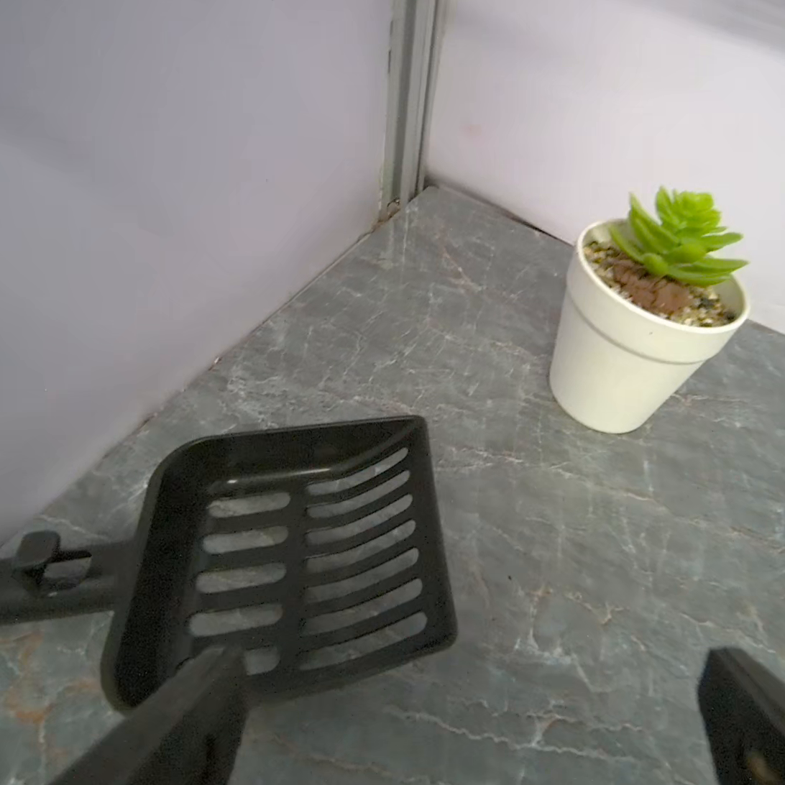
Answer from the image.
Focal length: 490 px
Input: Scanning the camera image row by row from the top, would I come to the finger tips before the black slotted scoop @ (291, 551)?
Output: no
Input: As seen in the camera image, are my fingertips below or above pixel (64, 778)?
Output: above
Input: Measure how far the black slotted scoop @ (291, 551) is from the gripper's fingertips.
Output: ~13.5 cm
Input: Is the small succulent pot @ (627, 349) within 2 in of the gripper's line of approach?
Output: no
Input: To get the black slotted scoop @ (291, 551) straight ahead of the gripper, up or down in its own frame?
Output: down
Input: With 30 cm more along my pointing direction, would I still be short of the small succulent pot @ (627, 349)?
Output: no
